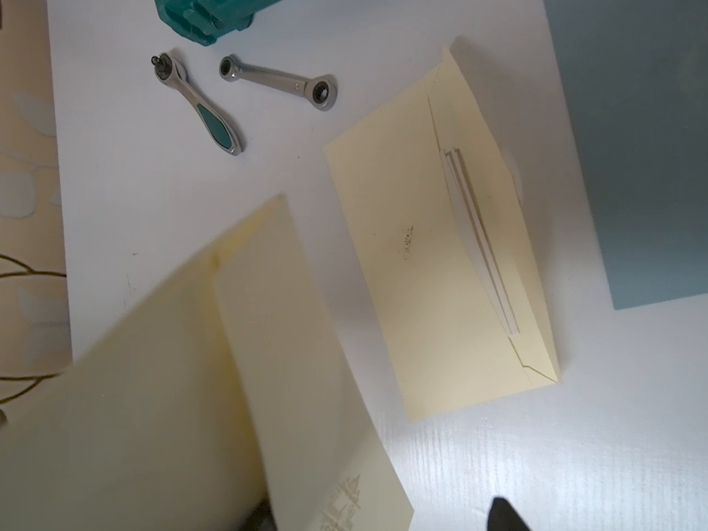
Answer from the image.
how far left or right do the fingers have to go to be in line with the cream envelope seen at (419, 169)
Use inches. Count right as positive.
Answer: +1.1
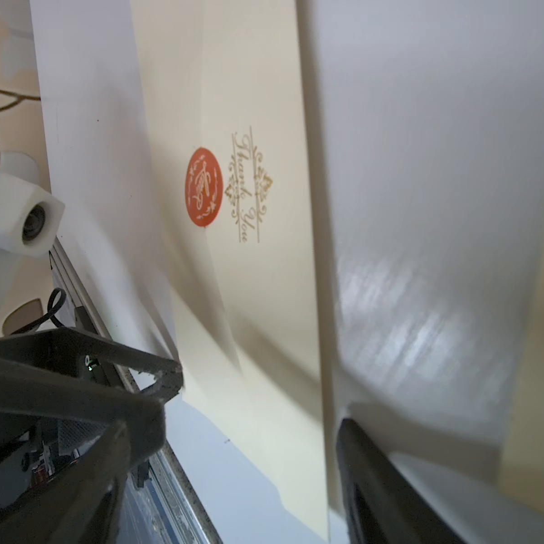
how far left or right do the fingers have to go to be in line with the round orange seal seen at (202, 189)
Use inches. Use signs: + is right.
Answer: -0.5
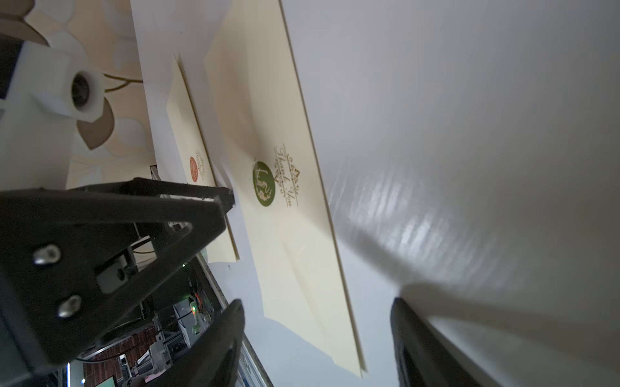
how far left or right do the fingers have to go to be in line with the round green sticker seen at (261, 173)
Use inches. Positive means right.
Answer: -1.5
